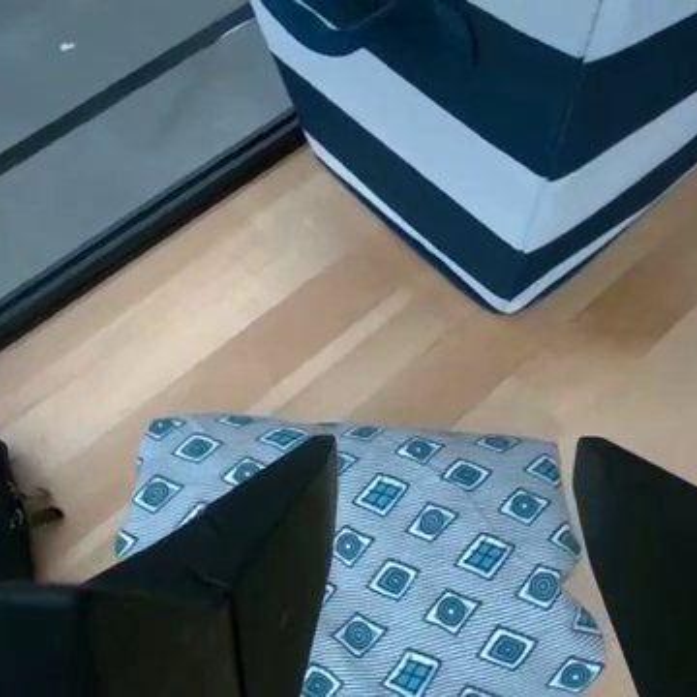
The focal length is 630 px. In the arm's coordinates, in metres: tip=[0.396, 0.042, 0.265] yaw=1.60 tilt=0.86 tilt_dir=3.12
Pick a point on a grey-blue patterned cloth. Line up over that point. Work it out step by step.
Grey-blue patterned cloth: pixel (436, 570)
Where the gripper would land: (393, 612)
Gap right in the image: about 0.019 m
Gap up in the image: about 0.017 m
Image right, in the arm's axes = (cos(yaw), sin(yaw)) = (cos(1.60), sin(1.60)) = (-0.029, 1.000)
Image up, in the arm's axes = (-sin(yaw), cos(yaw)) = (-1.000, -0.029)
Move = gap right * image right + gap up * image up = 0.019 * (-0.029, 1.000) + 0.017 * (-1.000, -0.029) = (-0.018, 0.019) m
New position = tip + move = (0.396, 0.042) + (-0.018, 0.019) = (0.378, 0.061) m
Length of the move = sqrt((-0.018)^2 + 0.019^2) = 0.026 m
Lined up before the move (within 0.02 m)? 0.026 >= 0.02, so no
